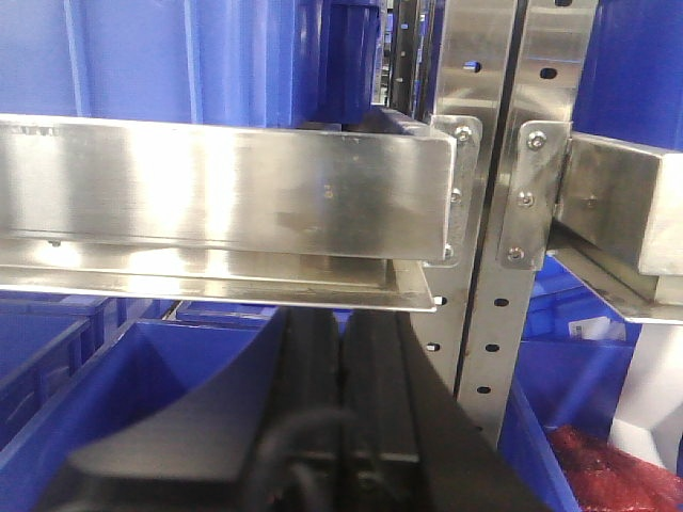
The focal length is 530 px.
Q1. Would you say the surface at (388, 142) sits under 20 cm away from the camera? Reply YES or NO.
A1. NO

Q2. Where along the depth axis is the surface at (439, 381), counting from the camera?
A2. 9.2 cm

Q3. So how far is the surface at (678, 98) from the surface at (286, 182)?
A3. 31.0 cm

